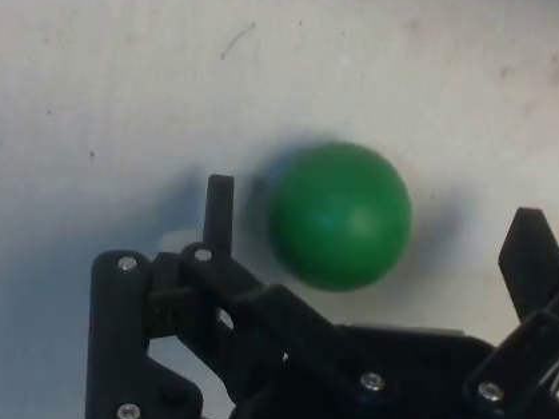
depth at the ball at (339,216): 22 cm
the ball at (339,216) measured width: 4 cm
